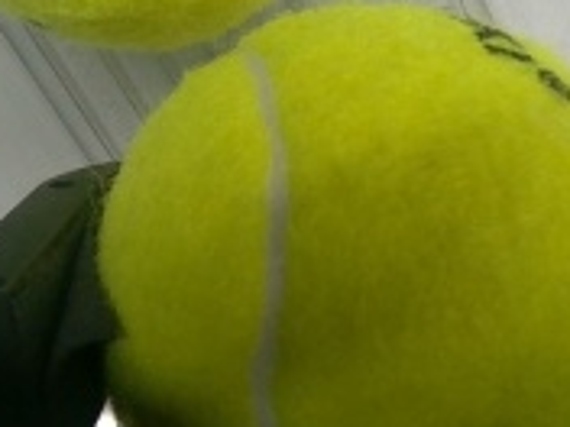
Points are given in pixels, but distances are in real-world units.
What's the as-the-crow-flies distance from pixel column 309, row 27 to pixel column 302, row 186? Round it.
=> Approx. 2 centimeters.
Please tell me whether pixel column 545, row 4 or pixel column 302, row 186 is farther from the camera.
=> Pixel column 545, row 4.
Which sits further from the lens, pixel column 558, row 17 or pixel column 374, row 72?
=> Pixel column 558, row 17.
depth of pixel column 257, row 156
Round it.
=> Approx. 7 centimeters.
Based on this photo, what's the distance between pixel column 558, row 17 and pixel column 464, row 215? Round it.
=> Approx. 11 centimeters.
Is pixel column 309, row 27 less than 20 centimeters from the camera? True or false?
=> True.
Give me the depth of pixel column 464, row 215. Round it.
=> Approx. 7 centimeters.
